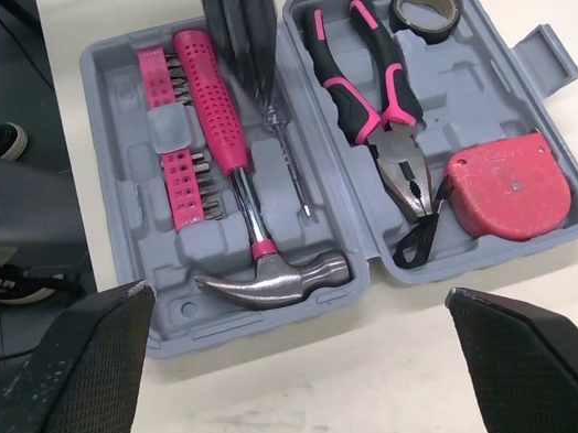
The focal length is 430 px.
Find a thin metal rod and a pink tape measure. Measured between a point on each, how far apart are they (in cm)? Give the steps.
Thin metal rod: pixel (291, 164), depth ≈ 23.4 cm
Pink tape measure: pixel (506, 187), depth ≈ 22.2 cm
Gap in the image plane ≈ 11.3 cm
Depth gap = 23.4 - 22.2 = 1.2 cm
Total distance = √(gap in the image plane² + depth gap²) = √(11.3² + 1.2²) = 11.4 cm
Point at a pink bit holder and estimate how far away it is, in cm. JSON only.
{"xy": [182, 190], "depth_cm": 23.0}
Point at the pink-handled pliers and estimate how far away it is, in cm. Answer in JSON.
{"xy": [366, 97], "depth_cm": 25.4}
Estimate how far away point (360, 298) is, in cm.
20.7
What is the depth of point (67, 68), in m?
0.280
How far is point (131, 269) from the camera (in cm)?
21.5
